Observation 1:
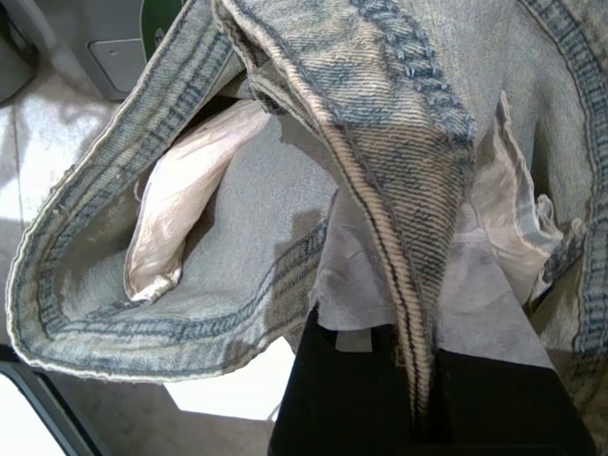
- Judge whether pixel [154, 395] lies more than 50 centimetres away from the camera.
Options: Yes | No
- Yes
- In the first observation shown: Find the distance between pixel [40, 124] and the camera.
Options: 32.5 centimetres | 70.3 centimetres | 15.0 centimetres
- 70.3 centimetres
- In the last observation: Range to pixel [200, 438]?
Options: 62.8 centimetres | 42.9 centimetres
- 62.8 centimetres
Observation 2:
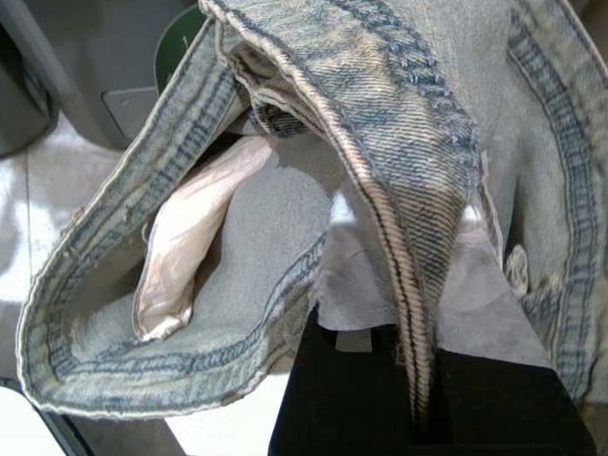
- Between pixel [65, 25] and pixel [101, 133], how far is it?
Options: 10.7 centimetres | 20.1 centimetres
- 20.1 centimetres
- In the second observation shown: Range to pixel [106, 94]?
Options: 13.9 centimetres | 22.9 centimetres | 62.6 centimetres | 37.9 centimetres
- 62.6 centimetres
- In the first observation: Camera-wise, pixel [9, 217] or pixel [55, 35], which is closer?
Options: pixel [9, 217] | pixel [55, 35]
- pixel [55, 35]
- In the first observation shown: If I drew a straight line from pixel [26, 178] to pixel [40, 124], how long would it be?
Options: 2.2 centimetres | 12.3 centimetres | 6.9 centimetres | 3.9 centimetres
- 6.9 centimetres
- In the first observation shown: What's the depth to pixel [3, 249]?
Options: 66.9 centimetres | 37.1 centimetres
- 66.9 centimetres
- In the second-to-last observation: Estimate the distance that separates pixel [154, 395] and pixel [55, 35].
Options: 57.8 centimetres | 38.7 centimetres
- 38.7 centimetres
